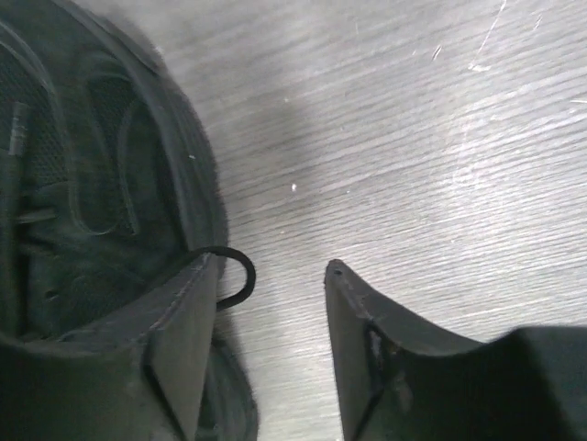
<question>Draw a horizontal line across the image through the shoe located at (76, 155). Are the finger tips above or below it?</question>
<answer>The finger tips appear below the shoe located at (76, 155) in the image.</answer>
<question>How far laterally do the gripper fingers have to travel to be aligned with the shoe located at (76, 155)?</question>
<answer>It comes to 7.0 cm left.</answer>
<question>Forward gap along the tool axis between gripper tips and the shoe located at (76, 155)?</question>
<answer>The shoe located at (76, 155) is 2.8 cm ahead.</answer>
